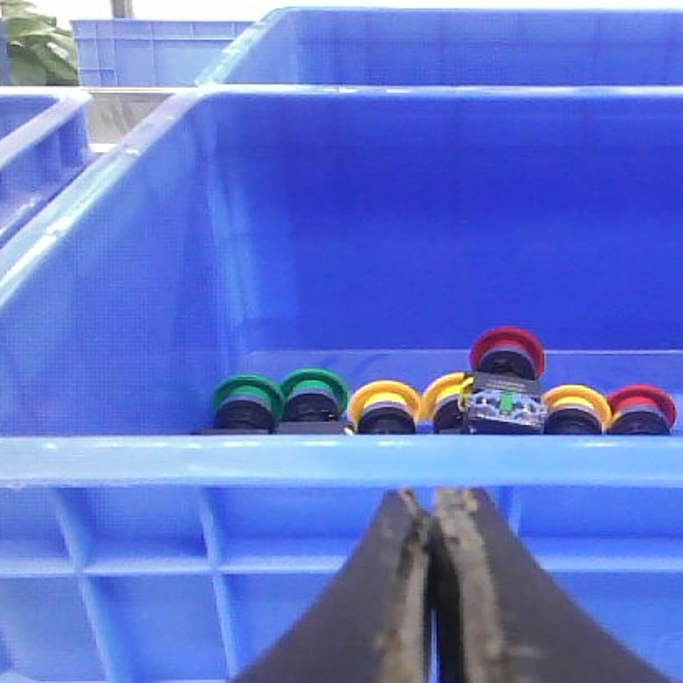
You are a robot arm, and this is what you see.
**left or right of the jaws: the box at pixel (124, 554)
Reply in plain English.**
Looks like left.

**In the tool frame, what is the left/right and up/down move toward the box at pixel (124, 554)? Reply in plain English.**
The gripper should go 6.5 centimeters left and 3.0 centimeters down.

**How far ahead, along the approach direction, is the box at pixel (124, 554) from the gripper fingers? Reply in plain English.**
5.7 centimeters in the pointing direction.

